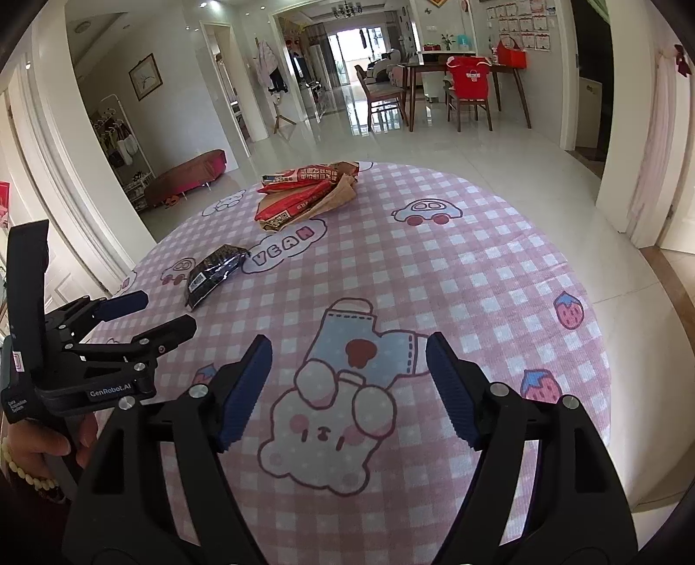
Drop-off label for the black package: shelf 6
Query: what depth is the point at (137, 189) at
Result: 254.6 centimeters
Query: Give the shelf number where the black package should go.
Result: The black package should go on shelf 6.
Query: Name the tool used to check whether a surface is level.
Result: A spirit level.
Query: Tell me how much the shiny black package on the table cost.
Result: Can't tell from the photo.
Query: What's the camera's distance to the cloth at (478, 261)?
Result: 19.5 centimeters
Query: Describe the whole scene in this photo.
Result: A table with a checked, cartoon-printed cover stands in a bright home with shiny pale floors, holding some red and brown packages and a shiny black one. Black gripper jaws reach in from the bottom, and a hand holds another gripper at the left. A dining table with chairs is visible in the background.
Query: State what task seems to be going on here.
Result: Someone seems to be using hand-held grippers to pick up or move the packages on the table.
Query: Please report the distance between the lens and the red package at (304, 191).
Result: 27.7 centimeters
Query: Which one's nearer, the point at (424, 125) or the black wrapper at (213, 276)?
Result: The black wrapper at (213, 276)
